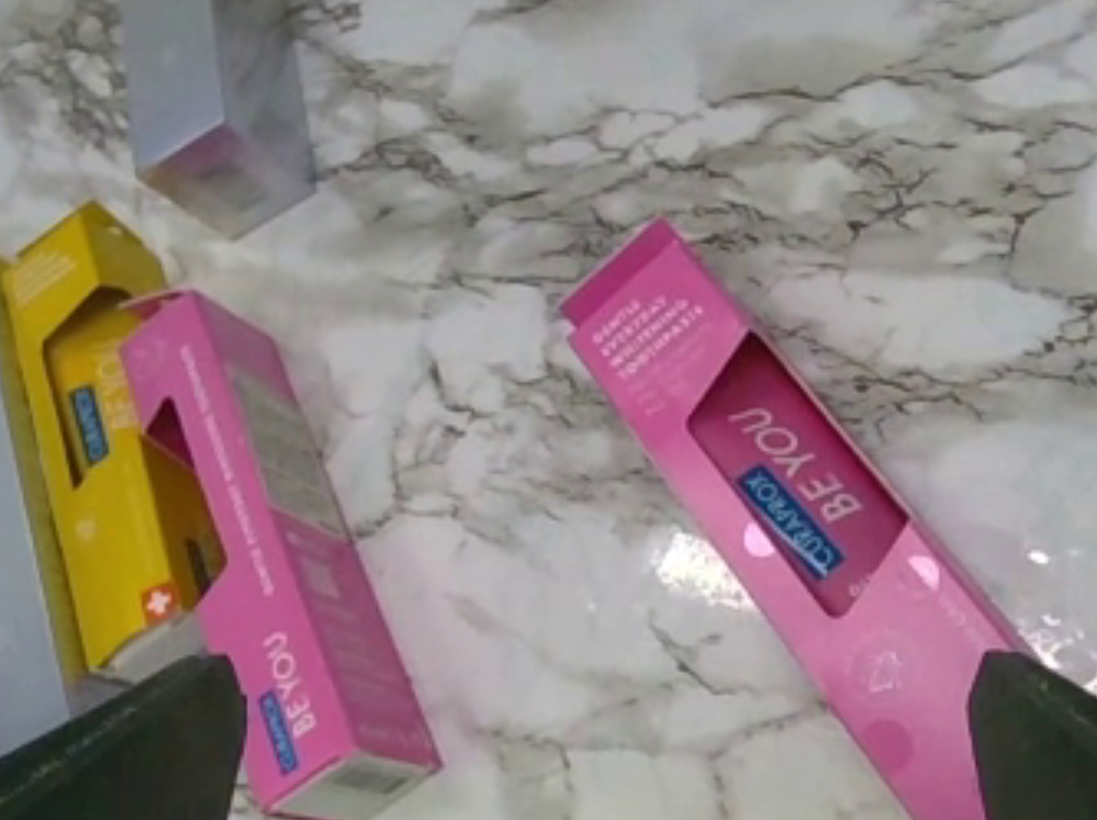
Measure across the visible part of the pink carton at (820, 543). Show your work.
Real span: about 3.8 cm
Endpoints: (753, 593), (891, 492)
Span in pixels = sqrt((891 - 753)^2 + (593 - 492)^2) = 171 px
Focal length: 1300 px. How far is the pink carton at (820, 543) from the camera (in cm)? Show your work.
Depth = focal length * real span / span in pixels = 1300 * 3.8 / 171 = 28.9 cm
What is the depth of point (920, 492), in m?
0.302
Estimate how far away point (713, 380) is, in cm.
29.9
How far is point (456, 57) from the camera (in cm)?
41.2
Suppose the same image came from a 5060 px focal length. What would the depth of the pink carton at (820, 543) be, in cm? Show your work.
Depth = focal length * real span / span in pixels = 5060 * 3.8 / 171 = 112.4 cm
